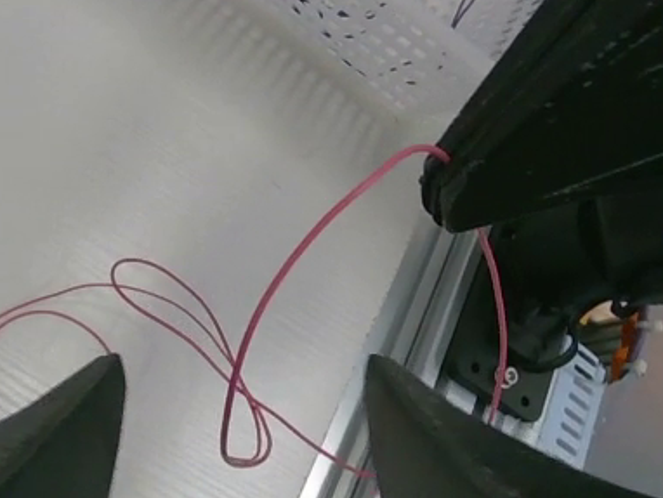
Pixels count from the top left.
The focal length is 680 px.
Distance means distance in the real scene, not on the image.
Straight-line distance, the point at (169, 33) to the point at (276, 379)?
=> Best guess: 19.8 cm.
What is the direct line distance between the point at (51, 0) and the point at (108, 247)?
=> I get 13.6 cm.
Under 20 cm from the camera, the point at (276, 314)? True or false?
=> False.
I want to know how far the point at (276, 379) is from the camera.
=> I'd estimate 34.9 cm.
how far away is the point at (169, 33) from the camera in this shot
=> Somewhere near 37.6 cm.
